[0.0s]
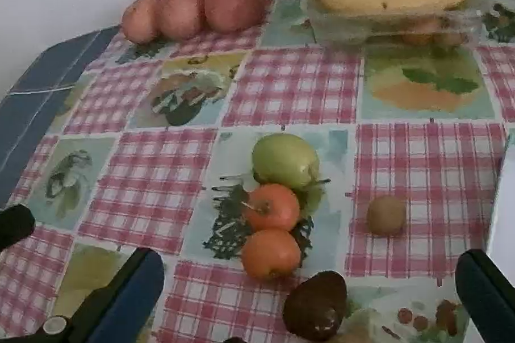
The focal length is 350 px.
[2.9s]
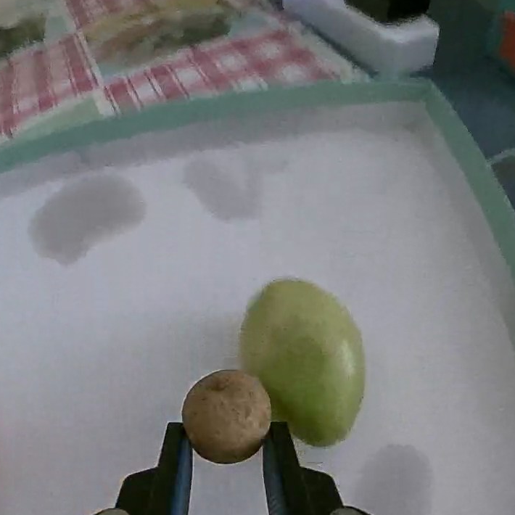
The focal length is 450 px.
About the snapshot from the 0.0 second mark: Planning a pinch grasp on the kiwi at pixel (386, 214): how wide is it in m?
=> 0.03
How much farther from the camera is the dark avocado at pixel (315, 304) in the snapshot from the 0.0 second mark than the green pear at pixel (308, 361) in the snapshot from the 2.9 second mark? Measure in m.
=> 0.05
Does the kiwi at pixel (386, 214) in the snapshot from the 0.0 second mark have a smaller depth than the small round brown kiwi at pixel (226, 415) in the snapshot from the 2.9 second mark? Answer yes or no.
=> no
